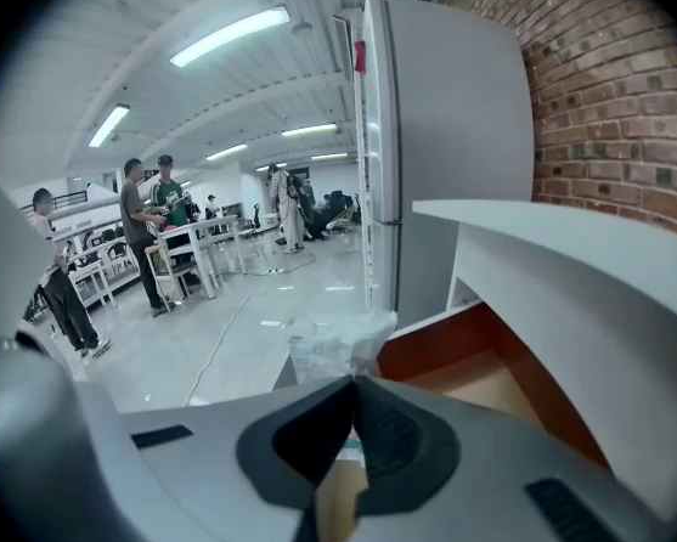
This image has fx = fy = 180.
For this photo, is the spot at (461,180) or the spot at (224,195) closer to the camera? The spot at (461,180) is closer.
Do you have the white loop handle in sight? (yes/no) no
